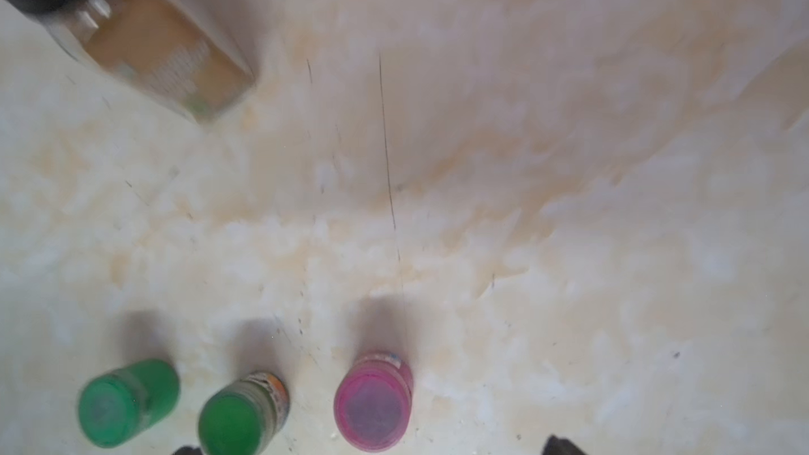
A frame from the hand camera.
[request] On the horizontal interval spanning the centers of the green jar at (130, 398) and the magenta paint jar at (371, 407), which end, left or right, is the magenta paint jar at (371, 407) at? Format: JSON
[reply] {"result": "right"}
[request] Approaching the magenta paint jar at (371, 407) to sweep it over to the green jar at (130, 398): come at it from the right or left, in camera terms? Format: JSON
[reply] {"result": "right"}
